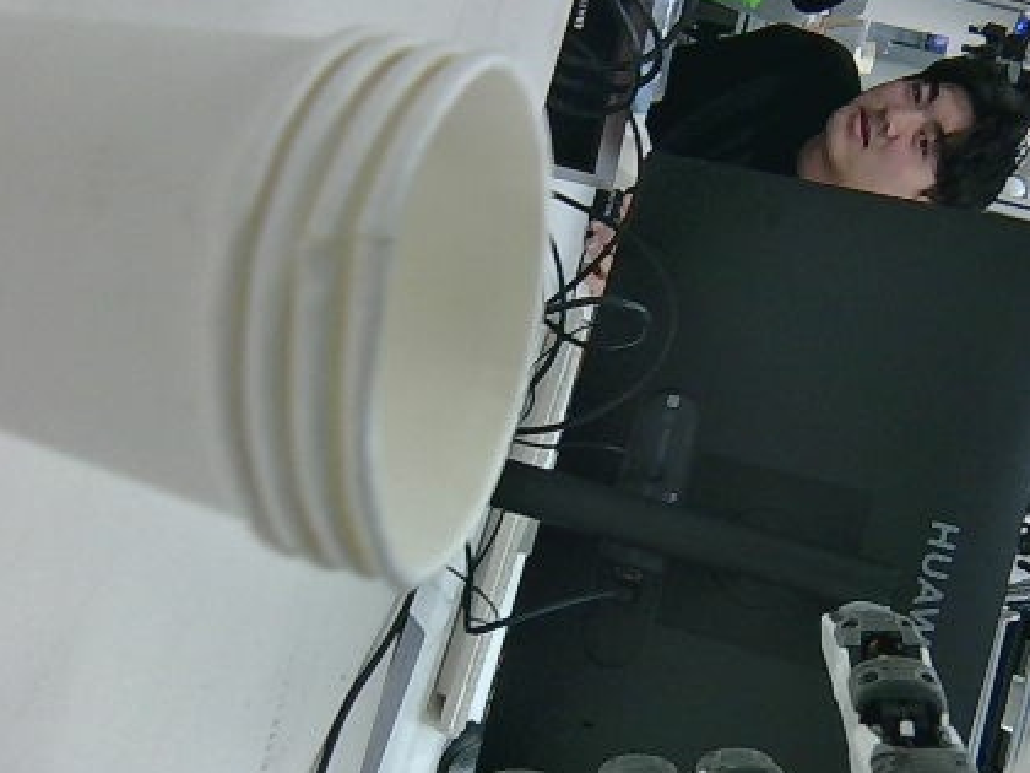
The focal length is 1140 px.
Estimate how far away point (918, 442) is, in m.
0.749
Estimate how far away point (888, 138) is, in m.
1.473
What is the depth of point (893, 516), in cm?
74.6
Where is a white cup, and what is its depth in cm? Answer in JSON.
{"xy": [229, 268], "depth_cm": 13.3}
